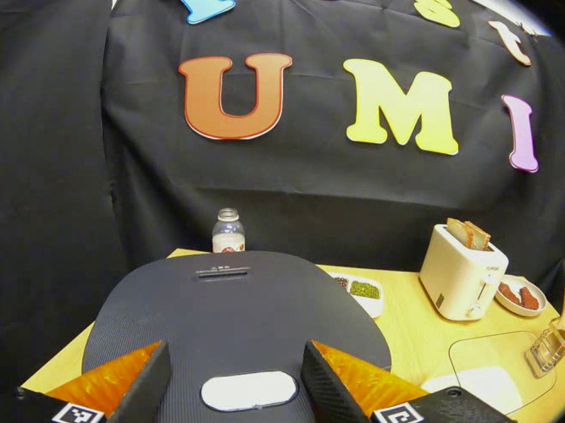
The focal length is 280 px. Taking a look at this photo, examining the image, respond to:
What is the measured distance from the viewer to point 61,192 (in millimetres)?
553

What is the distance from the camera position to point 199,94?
0.685 meters

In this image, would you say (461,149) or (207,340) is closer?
(207,340)

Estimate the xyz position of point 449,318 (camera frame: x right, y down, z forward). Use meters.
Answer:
(0.357, 0.233, 0.441)

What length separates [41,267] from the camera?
0.497 m

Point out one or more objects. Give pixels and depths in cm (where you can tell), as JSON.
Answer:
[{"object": "small dish", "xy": [521, 297]}, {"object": "bottle", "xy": [229, 233], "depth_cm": 49.0}, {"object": "white oval button", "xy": [248, 391], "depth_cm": 11.3}, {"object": "clear chopstick holder", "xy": [551, 347]}, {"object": "rice cooker", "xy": [235, 314], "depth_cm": 18.5}]

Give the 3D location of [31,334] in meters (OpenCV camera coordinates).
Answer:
(-0.708, 0.381, 0.435)

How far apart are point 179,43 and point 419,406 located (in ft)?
3.169

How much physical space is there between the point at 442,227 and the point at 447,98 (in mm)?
469

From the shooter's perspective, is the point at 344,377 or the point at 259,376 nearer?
the point at 344,377

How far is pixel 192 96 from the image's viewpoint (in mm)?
686

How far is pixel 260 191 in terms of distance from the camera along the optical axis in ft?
2.446

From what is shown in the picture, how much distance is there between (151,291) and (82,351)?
265 mm

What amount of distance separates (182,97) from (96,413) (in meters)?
0.818

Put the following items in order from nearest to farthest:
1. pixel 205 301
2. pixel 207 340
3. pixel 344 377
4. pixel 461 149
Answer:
1. pixel 344 377
2. pixel 207 340
3. pixel 205 301
4. pixel 461 149

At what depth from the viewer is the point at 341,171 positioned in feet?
2.381

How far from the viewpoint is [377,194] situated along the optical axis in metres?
0.729

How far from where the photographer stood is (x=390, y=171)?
717mm
